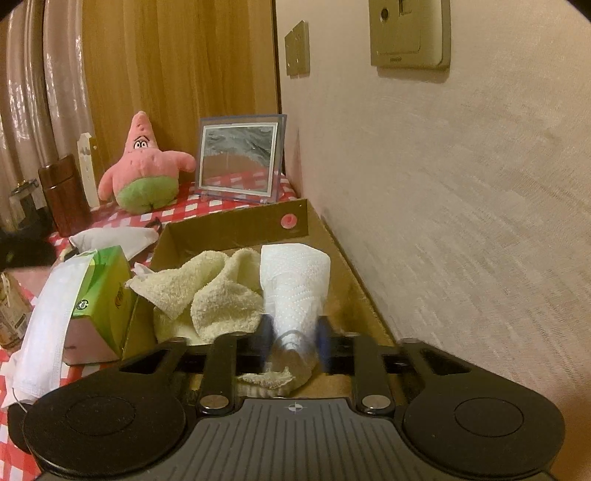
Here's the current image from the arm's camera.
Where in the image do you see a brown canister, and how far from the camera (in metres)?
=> (67, 196), 0.496 m
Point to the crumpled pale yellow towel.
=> (222, 296)
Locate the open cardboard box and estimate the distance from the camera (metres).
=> (229, 229), 0.404 m
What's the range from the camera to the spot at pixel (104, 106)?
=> 0.512 m.
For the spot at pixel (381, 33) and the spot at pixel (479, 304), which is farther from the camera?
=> The spot at pixel (381, 33).
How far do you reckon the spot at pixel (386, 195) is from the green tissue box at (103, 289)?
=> 0.296 m.
